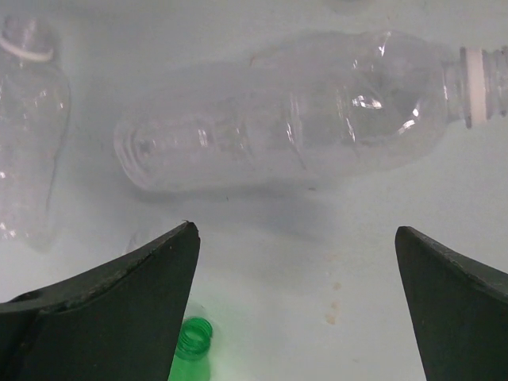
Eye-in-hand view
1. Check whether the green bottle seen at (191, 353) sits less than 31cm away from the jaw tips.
Yes.
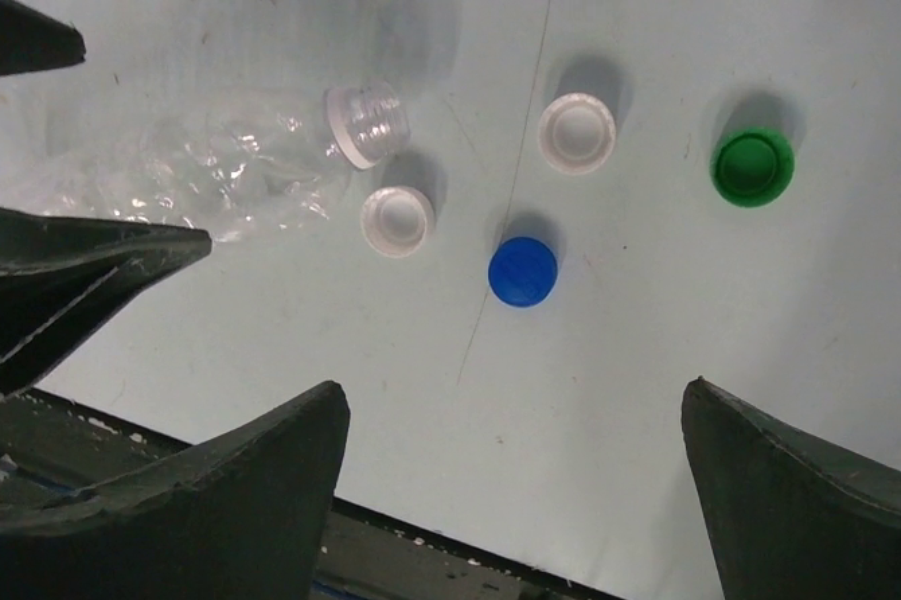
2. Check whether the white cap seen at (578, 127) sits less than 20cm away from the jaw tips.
Yes.
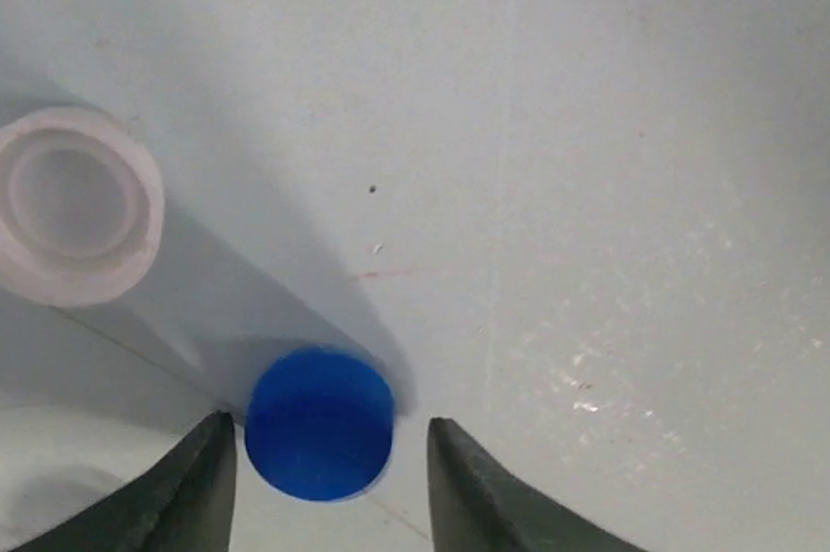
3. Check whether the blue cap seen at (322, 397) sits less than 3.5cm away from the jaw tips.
Yes.
